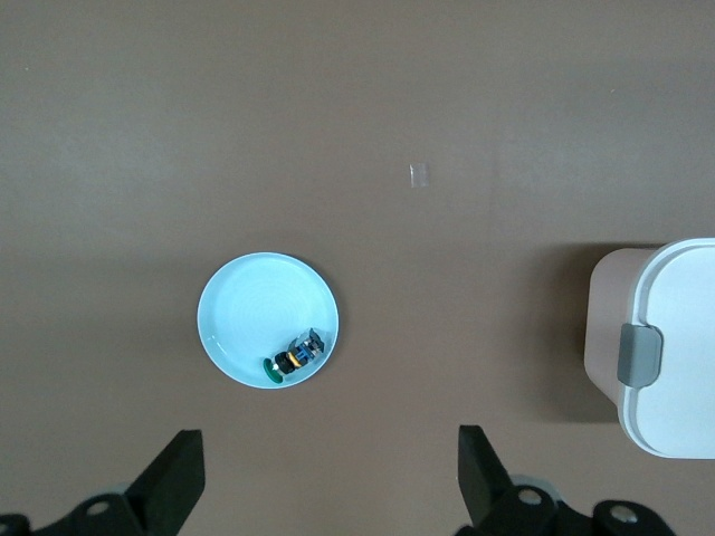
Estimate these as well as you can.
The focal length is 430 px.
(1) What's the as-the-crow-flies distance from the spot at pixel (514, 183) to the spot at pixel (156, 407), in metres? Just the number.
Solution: 0.574
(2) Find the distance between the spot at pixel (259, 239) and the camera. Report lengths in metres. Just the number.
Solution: 0.568
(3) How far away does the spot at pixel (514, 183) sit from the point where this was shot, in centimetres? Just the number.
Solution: 55.8
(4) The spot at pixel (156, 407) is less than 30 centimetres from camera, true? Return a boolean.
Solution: False
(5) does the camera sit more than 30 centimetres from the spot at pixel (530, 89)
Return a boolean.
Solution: True
